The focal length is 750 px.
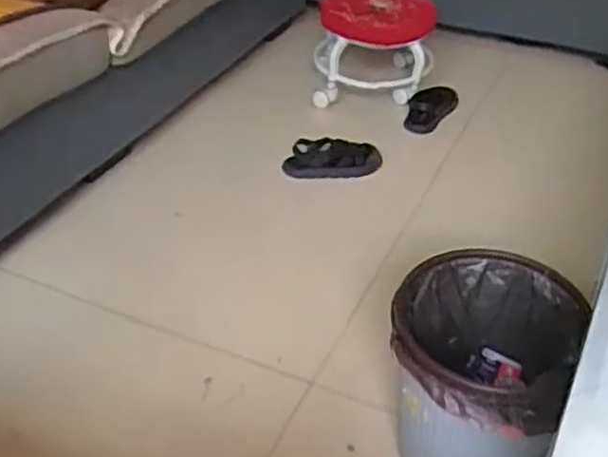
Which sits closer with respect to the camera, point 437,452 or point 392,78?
point 437,452

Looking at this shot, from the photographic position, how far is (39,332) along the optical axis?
1.341 metres

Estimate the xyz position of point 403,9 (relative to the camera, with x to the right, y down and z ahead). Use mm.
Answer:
(242, -531, 1782)

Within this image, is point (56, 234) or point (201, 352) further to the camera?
point (56, 234)

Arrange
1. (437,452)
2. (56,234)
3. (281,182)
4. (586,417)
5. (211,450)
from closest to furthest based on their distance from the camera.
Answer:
(586,417)
(437,452)
(211,450)
(56,234)
(281,182)

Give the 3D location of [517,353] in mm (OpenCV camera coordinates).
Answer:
(309, 180, 1084)

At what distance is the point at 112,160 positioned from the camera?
5.579 feet

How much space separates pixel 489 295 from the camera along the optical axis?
104.1 centimetres

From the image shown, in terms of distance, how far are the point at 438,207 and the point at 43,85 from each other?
2.587ft

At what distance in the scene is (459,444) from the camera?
984mm

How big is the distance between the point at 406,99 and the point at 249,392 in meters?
0.933

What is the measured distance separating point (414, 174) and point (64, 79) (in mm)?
741

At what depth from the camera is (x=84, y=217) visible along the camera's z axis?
62.11 inches

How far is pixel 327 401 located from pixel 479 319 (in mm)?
261

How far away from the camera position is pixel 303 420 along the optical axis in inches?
44.47

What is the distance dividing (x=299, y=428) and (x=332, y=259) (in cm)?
45.9

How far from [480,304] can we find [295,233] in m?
0.593

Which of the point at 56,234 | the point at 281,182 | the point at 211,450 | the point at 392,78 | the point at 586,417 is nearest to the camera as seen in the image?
the point at 586,417

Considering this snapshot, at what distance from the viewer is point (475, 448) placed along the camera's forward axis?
0.974 metres

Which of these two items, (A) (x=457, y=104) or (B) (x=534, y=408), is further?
(A) (x=457, y=104)

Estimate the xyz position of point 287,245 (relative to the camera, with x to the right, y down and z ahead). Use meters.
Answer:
(-0.032, 0.034, 1.567)

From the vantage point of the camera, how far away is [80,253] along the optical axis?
4.938ft

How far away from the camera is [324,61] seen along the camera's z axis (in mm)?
1923
